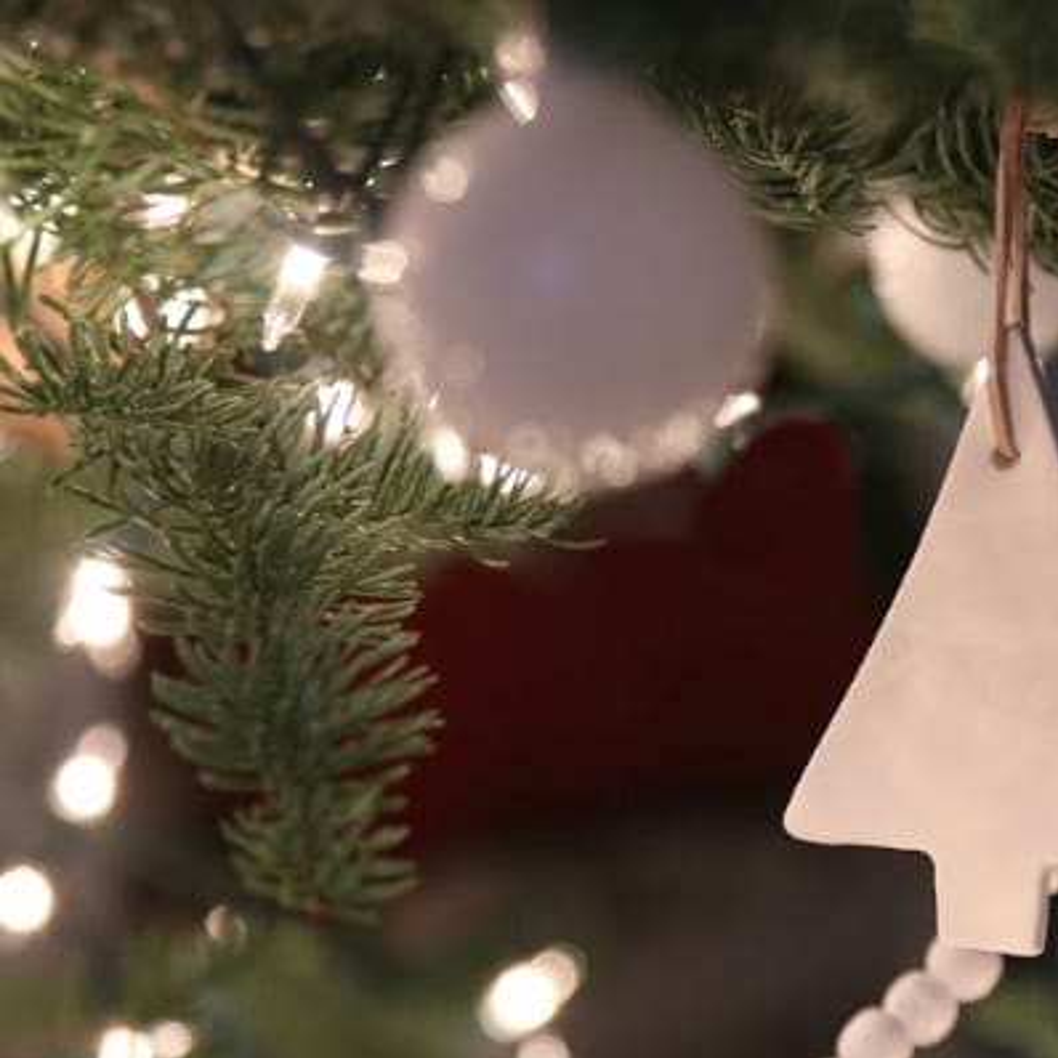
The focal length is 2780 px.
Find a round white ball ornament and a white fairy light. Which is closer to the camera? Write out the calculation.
Round white ball ornament: pixel (570, 283), depth ~ 39.2 cm
White fairy light: pixel (291, 293), depth ~ 47.5 cm
Compare the depths: 39.2 < 47.5
Closer: round white ball ornament
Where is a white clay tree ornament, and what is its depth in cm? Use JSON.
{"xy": [1006, 700], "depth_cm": 44.5}
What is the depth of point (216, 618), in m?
0.48
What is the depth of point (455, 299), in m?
0.40
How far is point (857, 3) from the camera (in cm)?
40.7
